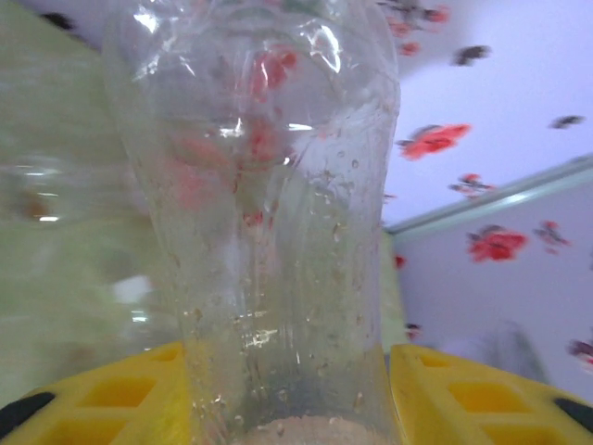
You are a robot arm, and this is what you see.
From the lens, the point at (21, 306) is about 28.4 centimetres away.
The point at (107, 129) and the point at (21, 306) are 20.1 centimetres apart.
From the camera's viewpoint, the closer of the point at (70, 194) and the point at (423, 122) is the point at (70, 194).
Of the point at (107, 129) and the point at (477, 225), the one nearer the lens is the point at (107, 129).
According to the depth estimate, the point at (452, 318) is 81.8 centimetres from the camera.
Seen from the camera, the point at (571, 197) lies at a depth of 73.6 centimetres.
